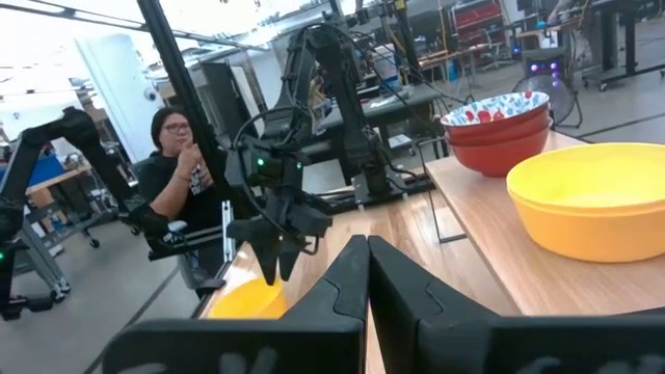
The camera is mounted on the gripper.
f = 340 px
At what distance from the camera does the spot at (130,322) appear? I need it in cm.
233.5

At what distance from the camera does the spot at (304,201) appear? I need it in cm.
56.7

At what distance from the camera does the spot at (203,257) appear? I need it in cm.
89.6

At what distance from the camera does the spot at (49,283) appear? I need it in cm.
302.3

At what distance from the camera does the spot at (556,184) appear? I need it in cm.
29.8

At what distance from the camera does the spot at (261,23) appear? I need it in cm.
475.6

